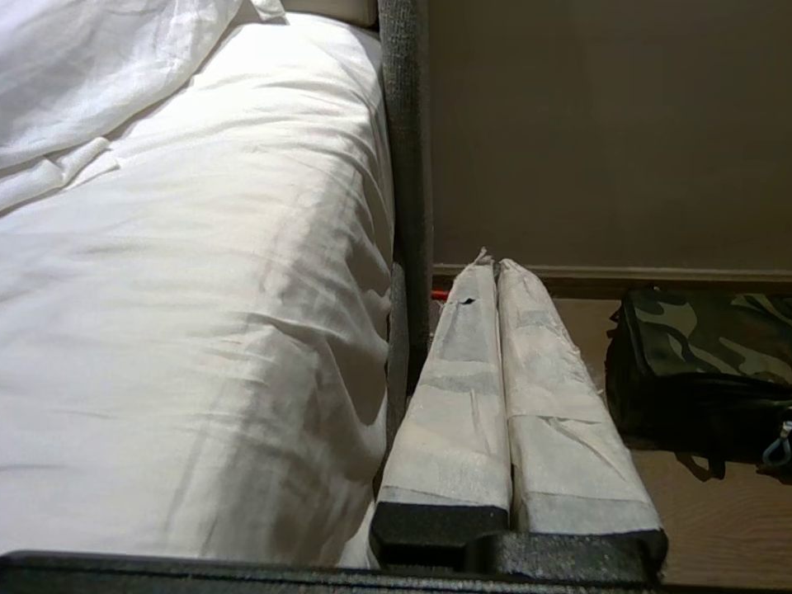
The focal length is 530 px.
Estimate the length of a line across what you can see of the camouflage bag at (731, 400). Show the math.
Actual span ≈ 26.2 cm
Endpoints: (728, 461), (738, 293)
Span in the image = sqrt((738 - 728)^2 + (461 - 293)^2) = 168 px
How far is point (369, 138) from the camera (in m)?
0.487
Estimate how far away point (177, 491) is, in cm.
19.8
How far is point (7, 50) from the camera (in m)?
0.341
